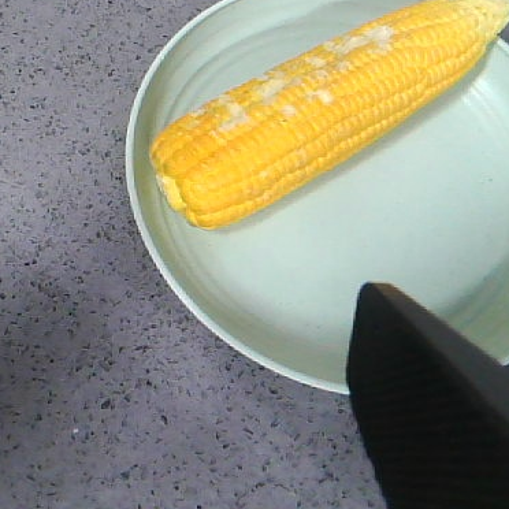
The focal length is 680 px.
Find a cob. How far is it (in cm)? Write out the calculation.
Position in the image: (278, 130)
Endpoints: (311, 49), (366, 146)
Apparent size = sqrt((366 - 311)^2 + (146 - 49)^2) = 112 px
True size: about 4.7 cm
Depth = focal length * true size / apparent size = 680 * 4.7 / 112 = 28.5 cm
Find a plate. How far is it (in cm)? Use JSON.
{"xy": [463, 210], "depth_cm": 29.9}
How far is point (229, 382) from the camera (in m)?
0.265
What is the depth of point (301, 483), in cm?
25.0
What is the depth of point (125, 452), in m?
0.254
